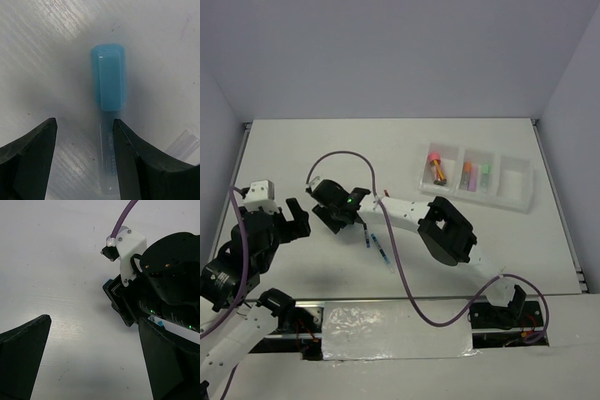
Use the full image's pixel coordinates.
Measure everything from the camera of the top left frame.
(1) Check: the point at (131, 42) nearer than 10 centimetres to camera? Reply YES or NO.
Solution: NO
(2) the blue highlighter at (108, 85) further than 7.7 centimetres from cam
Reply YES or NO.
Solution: YES
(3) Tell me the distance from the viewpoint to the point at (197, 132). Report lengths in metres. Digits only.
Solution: 0.173
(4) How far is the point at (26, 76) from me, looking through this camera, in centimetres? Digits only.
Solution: 15.1
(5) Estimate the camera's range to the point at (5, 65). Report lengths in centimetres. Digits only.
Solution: 14.7
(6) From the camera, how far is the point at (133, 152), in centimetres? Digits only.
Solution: 8.7
